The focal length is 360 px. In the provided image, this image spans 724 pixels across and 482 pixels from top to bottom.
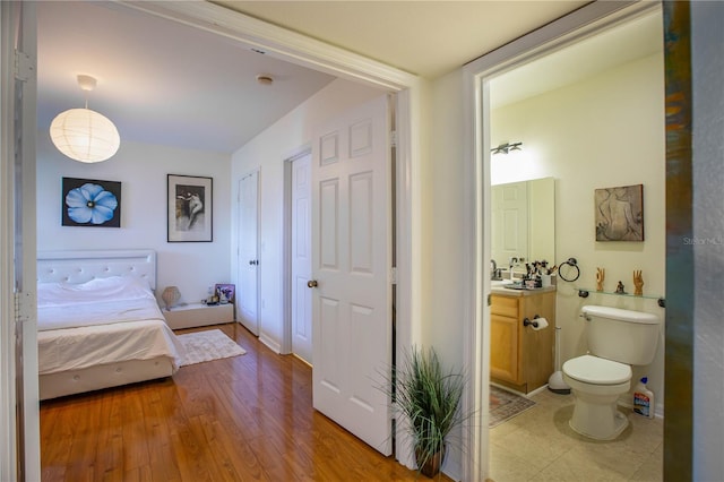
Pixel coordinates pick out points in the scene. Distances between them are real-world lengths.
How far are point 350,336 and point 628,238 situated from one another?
2.11 m

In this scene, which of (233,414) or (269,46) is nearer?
(269,46)

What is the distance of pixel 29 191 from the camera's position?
114 cm

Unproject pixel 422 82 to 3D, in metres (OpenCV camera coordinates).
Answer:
(0.34, -0.89, 2.02)

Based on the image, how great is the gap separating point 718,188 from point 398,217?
1.76m

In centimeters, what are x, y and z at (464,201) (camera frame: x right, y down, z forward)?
(52, -20, 184)

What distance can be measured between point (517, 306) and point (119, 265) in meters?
4.66

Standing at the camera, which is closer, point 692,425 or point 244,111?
point 692,425

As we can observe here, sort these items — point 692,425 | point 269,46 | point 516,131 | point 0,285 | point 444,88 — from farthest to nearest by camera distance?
point 516,131 > point 444,88 > point 269,46 > point 0,285 > point 692,425

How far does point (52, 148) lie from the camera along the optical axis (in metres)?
4.24

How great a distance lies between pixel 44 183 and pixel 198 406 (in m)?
3.51

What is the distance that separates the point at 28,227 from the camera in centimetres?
113

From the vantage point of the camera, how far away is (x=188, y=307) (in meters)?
4.95

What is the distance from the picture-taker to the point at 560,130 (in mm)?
2971

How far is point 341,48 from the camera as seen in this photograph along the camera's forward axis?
5.58 feet

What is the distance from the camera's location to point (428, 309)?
2027mm

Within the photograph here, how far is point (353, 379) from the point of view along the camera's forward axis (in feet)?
7.35

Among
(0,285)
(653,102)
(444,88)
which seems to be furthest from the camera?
(653,102)

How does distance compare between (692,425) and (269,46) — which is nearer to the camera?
(692,425)

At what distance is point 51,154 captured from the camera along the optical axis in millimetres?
4238

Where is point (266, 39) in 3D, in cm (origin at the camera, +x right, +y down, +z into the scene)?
(-40, -84, 150)

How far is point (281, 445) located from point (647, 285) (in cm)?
266

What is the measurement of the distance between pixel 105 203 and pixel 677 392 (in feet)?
18.3
